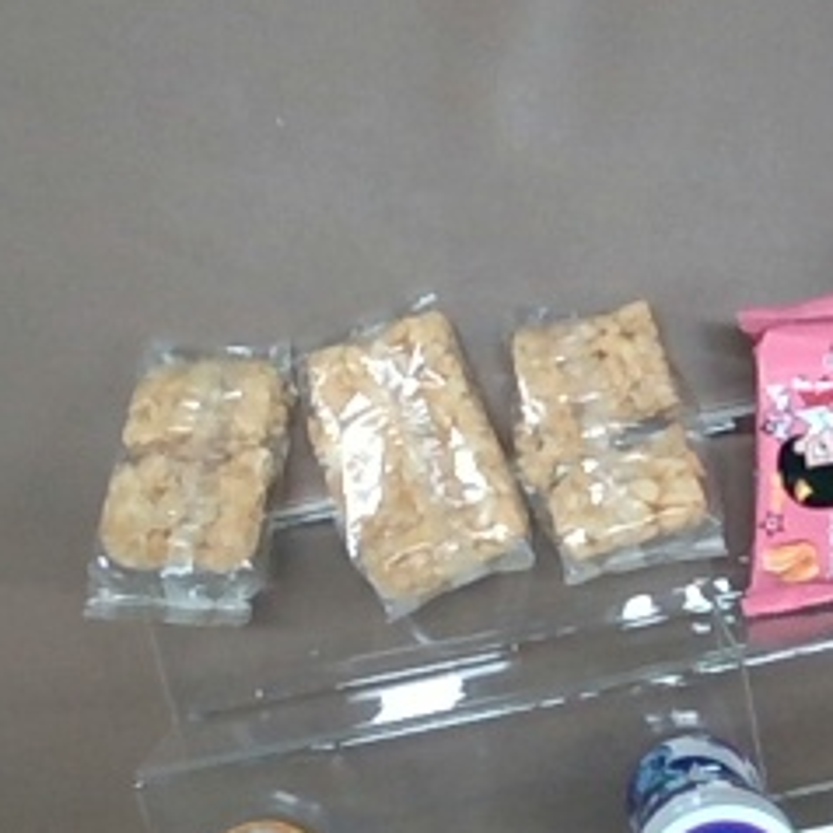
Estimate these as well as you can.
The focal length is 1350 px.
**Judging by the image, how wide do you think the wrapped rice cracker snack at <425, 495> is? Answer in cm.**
~7.0 centimetres

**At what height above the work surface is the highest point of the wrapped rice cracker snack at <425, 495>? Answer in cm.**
~5.7 centimetres

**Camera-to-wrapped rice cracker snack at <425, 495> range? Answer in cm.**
~53.1 centimetres

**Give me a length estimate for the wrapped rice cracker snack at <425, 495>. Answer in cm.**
~11.3 centimetres

